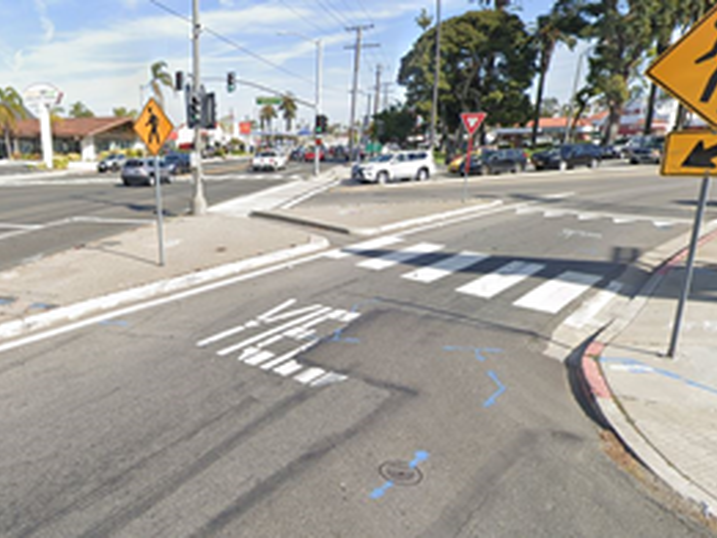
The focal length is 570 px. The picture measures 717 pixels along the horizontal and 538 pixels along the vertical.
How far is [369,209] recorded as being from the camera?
16870 millimetres

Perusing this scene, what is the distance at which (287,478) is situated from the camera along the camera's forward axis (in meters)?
3.64

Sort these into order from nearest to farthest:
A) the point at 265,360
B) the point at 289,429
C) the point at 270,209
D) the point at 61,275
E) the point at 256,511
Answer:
the point at 256,511
the point at 289,429
the point at 265,360
the point at 61,275
the point at 270,209

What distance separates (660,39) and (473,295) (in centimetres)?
4306

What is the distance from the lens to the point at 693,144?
18.6 ft

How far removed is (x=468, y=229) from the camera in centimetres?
1458

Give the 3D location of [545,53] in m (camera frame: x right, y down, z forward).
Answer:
(13.54, -17.01, 50.19)

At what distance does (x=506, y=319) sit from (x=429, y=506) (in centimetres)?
427

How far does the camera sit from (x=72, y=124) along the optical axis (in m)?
59.4

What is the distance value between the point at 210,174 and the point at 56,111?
38.9 m

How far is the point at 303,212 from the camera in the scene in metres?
16.1

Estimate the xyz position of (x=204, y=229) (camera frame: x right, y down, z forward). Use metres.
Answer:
(-3.73, -0.93, 12.93)

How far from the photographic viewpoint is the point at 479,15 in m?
46.7

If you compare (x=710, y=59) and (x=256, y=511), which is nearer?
(x=256, y=511)

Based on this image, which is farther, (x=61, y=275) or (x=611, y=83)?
(x=611, y=83)

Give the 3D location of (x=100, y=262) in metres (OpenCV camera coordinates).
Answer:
(-4.46, -0.11, 8.99)

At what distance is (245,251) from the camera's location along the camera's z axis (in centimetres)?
1047

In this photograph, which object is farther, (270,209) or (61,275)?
(270,209)

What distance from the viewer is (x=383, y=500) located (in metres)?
3.54

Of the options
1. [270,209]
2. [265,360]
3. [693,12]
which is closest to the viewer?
[265,360]

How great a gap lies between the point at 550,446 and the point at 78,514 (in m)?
3.27

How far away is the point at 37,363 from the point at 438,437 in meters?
3.67

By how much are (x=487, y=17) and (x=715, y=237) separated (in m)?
36.8
